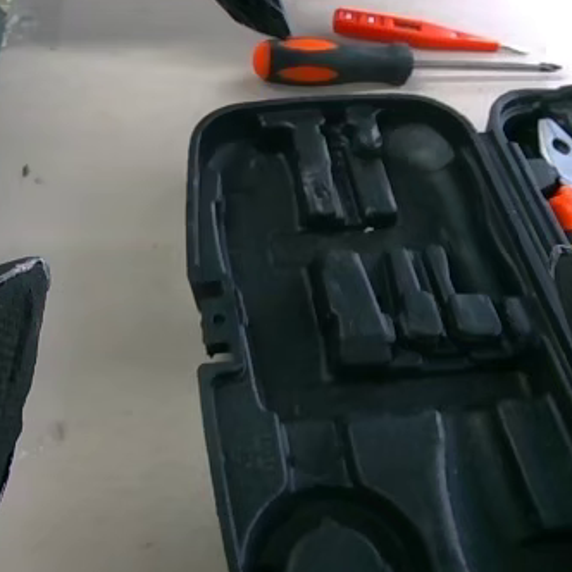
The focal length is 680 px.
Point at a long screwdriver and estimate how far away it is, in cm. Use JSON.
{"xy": [298, 61], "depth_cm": 35.5}
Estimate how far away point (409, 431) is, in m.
0.23
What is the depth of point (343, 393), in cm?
24.5
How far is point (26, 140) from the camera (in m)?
0.34
